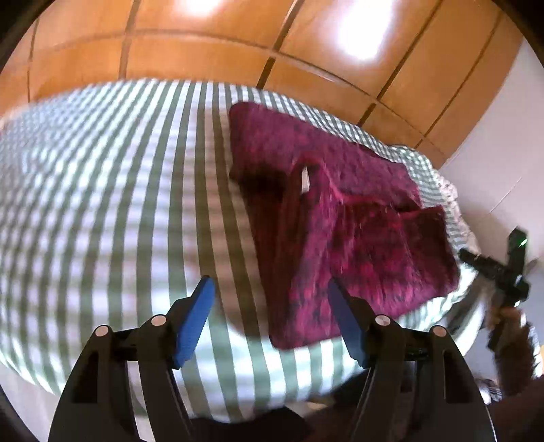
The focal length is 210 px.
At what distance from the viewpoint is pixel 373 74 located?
48.1cm

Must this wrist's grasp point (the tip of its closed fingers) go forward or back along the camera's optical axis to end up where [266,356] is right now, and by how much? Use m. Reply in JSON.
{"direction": "forward", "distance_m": 0.029}

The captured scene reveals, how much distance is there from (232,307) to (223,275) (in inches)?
1.29

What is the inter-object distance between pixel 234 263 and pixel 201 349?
9.0 cm

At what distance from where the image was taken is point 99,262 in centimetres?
14.6

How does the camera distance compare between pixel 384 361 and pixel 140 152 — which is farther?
pixel 140 152

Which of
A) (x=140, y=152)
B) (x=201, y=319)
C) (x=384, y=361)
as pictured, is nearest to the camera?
(x=384, y=361)

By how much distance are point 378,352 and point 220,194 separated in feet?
0.761

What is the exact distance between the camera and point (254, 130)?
0.908 ft

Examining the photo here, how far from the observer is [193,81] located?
41.4 cm

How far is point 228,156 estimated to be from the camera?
294 millimetres

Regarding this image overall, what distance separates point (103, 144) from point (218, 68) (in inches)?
13.35

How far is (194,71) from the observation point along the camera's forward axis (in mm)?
382

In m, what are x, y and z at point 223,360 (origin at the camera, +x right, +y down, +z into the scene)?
(-0.038, 0.115, 0.145)

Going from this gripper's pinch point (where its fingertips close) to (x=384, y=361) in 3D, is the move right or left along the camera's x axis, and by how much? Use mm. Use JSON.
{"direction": "right", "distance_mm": 36}

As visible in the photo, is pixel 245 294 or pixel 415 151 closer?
pixel 245 294

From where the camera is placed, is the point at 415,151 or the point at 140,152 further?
the point at 415,151

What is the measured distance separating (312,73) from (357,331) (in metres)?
0.615

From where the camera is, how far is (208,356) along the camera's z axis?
0.467 ft

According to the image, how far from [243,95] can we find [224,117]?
13.7 cm

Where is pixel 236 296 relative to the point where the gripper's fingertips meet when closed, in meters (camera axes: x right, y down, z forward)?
(-0.030, 0.033, 0.054)

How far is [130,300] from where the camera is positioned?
0.469 feet

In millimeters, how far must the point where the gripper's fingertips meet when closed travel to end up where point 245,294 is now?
70

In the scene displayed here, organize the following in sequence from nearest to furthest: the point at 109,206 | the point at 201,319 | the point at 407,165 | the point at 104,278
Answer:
the point at 201,319 → the point at 104,278 → the point at 109,206 → the point at 407,165

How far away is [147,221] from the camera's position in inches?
7.57

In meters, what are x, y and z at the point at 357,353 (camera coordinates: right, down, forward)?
(0.033, 0.049, 0.062)

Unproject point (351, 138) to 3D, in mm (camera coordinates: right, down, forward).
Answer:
(248, -255, 560)
